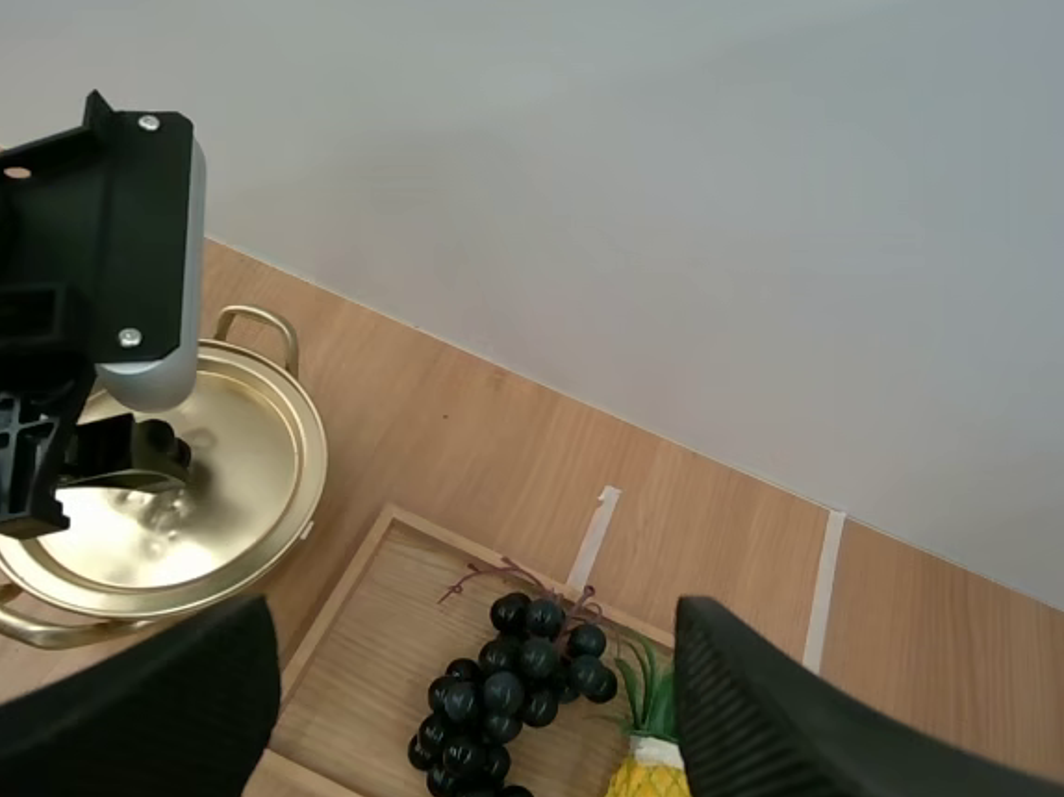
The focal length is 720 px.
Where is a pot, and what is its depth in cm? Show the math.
Pixel: (141, 560)
Opposite edges: (28, 644), (302, 387)
Span in pixels = √((302 − 28)² + (644 − 387)²) = 376 px
Physical span ≈ 18.4 cm
Depth = focal length × physical span ÷ span in pixels = 720 × 18.4 ÷ 376 = 35.2 cm
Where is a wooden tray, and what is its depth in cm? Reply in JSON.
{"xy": [380, 640], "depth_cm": 42.3}
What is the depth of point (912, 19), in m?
0.271
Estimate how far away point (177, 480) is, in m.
0.351
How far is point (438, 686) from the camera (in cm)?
38.6
